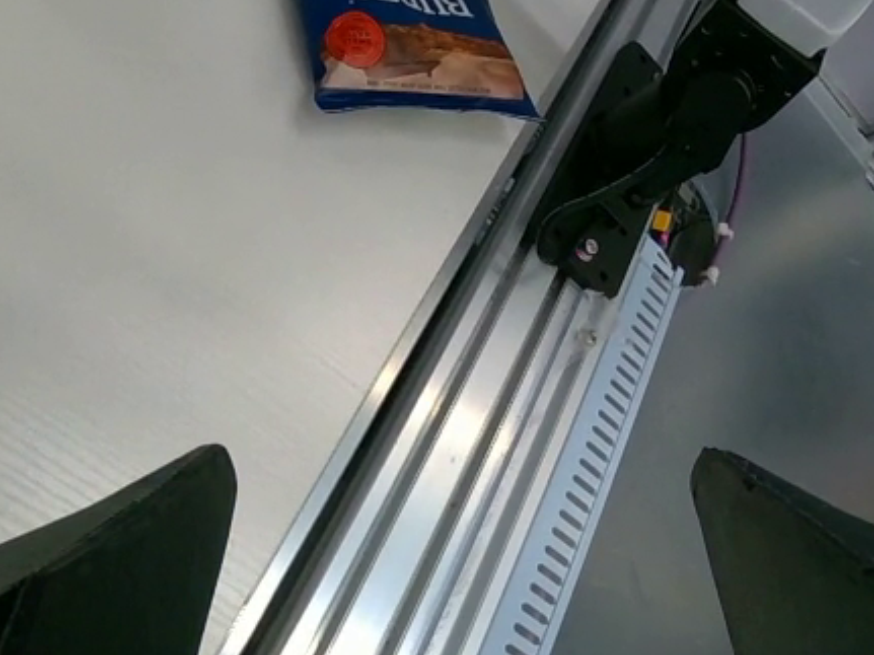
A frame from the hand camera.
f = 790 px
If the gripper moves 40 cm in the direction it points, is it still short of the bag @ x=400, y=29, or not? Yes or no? No.
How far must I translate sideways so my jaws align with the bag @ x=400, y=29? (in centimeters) left: 3.9
